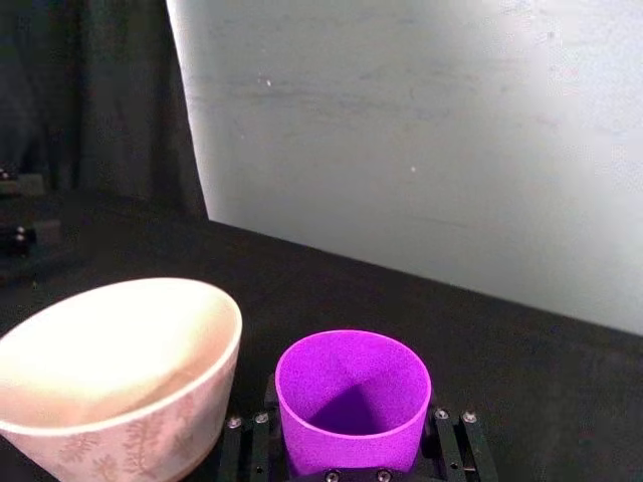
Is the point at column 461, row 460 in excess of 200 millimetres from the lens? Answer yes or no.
No.

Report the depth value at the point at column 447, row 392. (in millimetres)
About 284 millimetres.

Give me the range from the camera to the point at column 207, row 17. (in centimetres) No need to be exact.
About 84 centimetres.

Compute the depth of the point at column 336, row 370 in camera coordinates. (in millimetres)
About 162 millimetres.

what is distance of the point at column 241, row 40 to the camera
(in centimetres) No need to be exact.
About 81 centimetres.

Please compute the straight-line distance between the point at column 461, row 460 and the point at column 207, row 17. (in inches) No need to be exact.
About 37 inches.

